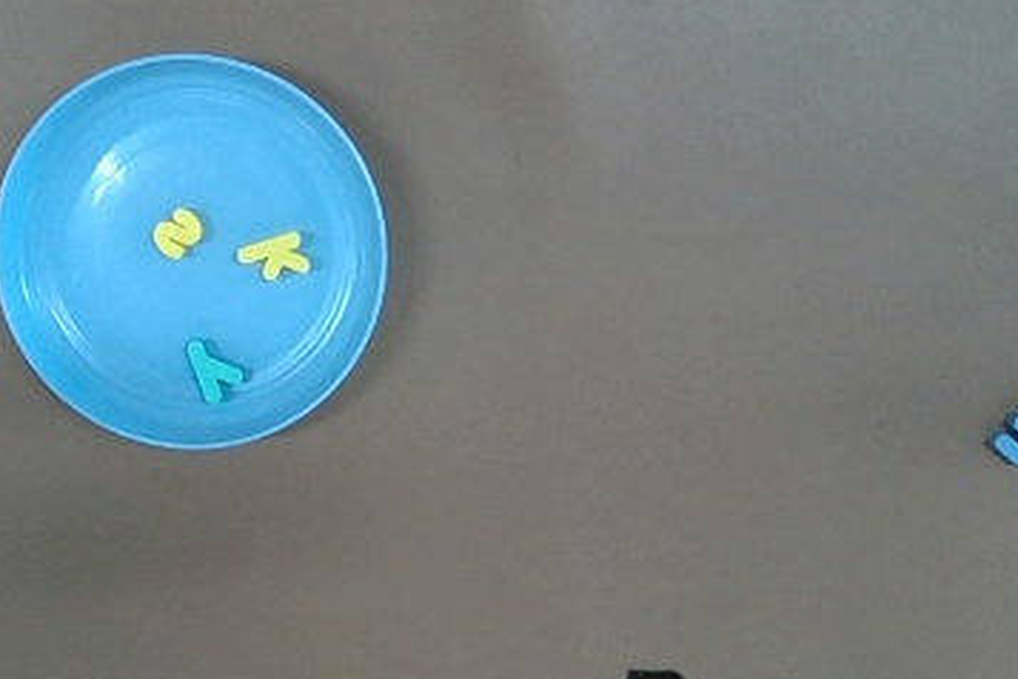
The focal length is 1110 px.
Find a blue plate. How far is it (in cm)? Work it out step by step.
Pixel: (67, 352)
Endpoints: (191, 55), (191, 449)
Apparent span = 449 − 55 = 394 px
Actual span ≈ 19.8 cm
Depth = focal length × actual span ÷ apparent span = 1110 × 19.8 ÷ 394 = 55.8 cm
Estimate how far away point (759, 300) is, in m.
0.566
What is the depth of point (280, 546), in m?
0.594
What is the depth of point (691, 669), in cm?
59.5
